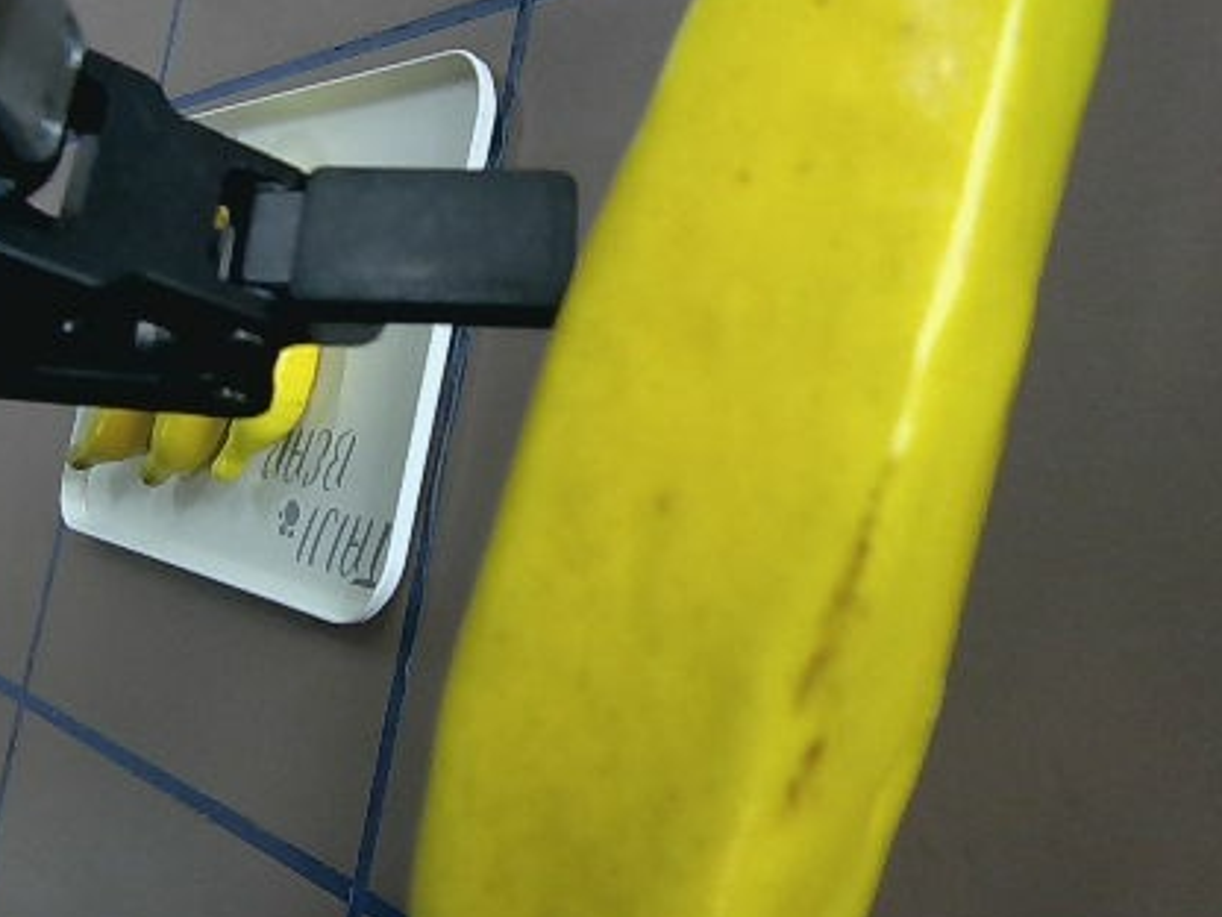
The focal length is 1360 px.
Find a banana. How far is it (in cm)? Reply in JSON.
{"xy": [706, 639], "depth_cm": 10.8}
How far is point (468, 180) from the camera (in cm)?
23.2
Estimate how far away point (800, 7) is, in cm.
11.7
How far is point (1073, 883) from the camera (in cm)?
33.8
